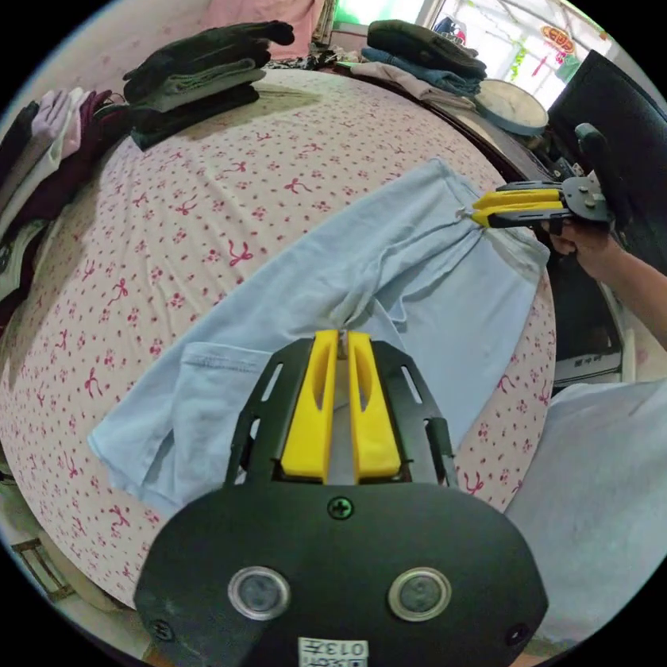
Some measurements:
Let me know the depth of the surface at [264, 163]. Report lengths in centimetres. 22.4 centimetres
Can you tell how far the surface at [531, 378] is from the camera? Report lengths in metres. 0.195 metres
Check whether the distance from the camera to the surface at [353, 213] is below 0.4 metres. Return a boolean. true
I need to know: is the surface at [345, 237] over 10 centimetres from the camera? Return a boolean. true
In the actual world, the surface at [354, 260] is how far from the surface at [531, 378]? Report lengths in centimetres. 24.2 centimetres
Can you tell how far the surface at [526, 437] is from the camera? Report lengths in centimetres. 17.5 centimetres
